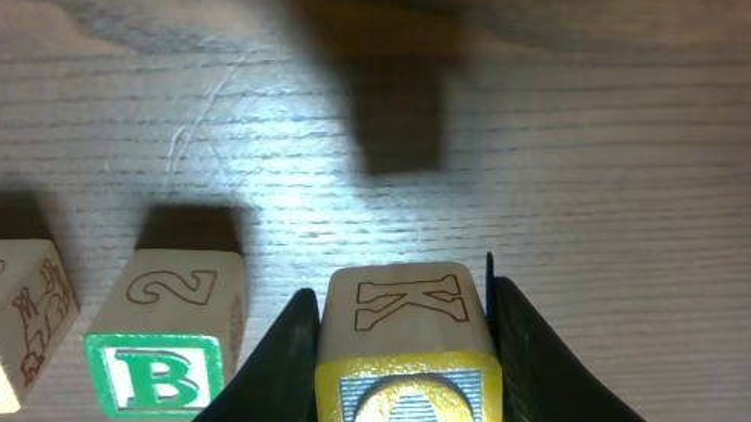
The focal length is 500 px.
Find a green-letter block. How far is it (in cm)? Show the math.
Pixel: (157, 372)
Edges: (92, 375), (223, 375)
Size in the image = 223 - 92 = 131 px
Real size ~ 3.0 cm
Distance from the camera = focal length * real size / size in the image = 500 * 3.0 / 131 = 11.5 cm
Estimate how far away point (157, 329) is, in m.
0.113
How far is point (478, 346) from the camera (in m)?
0.078
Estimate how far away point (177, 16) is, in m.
0.109
